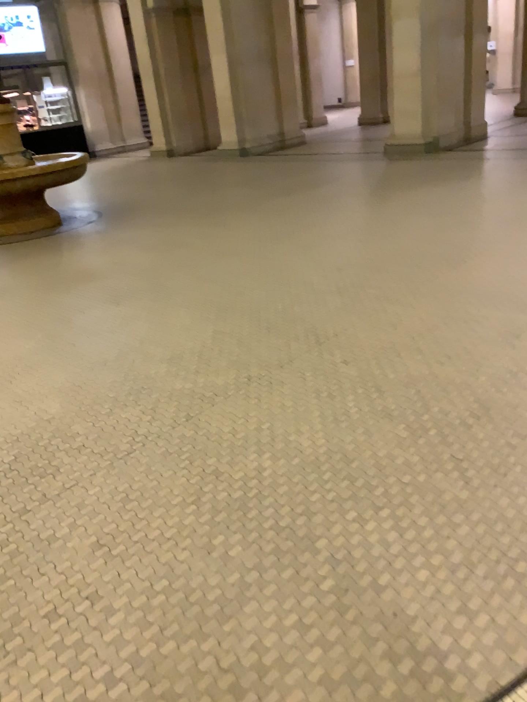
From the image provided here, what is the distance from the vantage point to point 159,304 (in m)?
4.15

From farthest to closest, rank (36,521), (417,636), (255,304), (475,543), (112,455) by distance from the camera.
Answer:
(255,304) → (112,455) → (36,521) → (475,543) → (417,636)

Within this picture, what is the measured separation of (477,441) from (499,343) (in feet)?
2.99

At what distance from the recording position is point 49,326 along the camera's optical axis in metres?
4.00

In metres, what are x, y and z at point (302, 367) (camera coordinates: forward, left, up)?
(2.97, -0.20, -0.12)

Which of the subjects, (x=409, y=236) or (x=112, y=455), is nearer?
(x=112, y=455)

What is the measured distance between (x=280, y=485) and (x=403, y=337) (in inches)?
54.1

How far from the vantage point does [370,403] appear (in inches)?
101

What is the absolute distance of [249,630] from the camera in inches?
61.7

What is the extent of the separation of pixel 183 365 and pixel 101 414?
568mm

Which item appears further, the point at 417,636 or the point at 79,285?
the point at 79,285

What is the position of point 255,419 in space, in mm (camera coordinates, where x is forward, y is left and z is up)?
(2559, 31, -337)

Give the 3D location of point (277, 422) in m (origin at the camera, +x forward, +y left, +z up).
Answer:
(2.52, -0.07, -0.34)

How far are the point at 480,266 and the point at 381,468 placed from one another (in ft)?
8.09

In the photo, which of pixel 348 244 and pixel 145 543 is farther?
pixel 348 244

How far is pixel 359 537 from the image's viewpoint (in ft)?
6.04

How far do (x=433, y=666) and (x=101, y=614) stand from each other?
0.92 meters

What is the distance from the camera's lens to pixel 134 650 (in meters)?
1.56

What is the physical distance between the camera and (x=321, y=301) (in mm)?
3822

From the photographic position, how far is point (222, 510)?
6.67ft

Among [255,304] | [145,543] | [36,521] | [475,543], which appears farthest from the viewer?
[255,304]

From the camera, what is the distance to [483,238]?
468 centimetres

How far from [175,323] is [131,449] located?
4.70 feet
